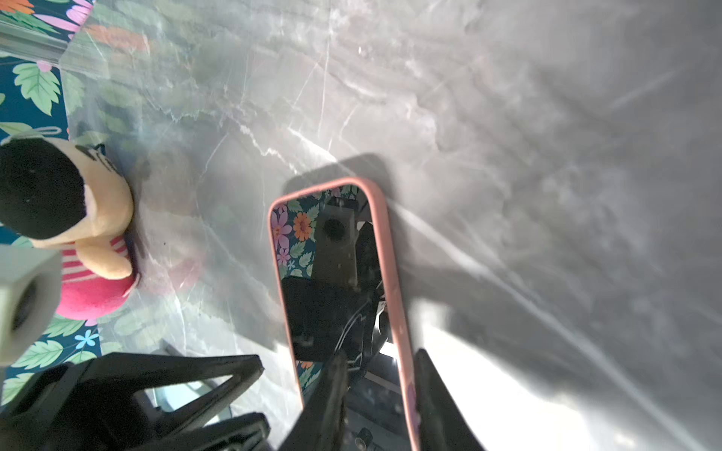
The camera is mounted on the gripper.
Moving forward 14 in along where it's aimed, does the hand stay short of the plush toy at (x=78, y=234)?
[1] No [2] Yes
[1]
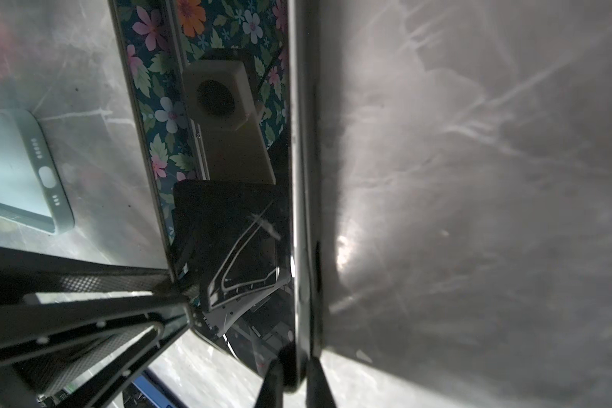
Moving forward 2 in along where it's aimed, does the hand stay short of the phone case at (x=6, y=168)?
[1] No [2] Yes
[2]
